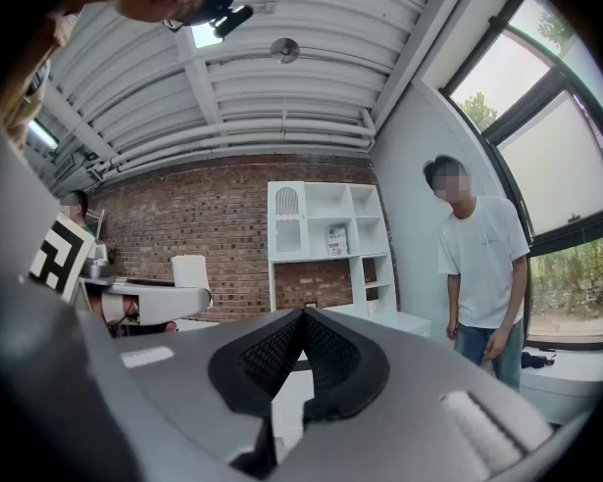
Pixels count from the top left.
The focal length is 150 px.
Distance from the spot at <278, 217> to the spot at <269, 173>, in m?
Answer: 0.73
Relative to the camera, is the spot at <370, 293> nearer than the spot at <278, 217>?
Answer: no
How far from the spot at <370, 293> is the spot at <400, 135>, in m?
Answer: 1.63
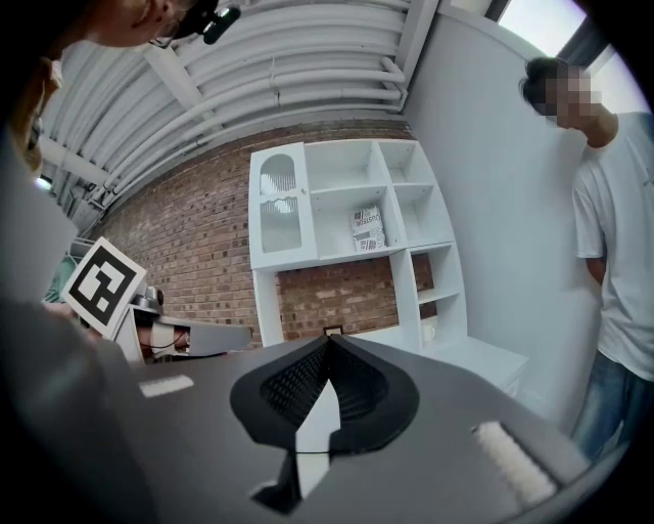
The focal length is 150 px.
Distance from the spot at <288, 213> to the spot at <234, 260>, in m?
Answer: 0.58
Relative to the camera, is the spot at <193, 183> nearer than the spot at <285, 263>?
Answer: no
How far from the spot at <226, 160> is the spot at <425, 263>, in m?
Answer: 1.79
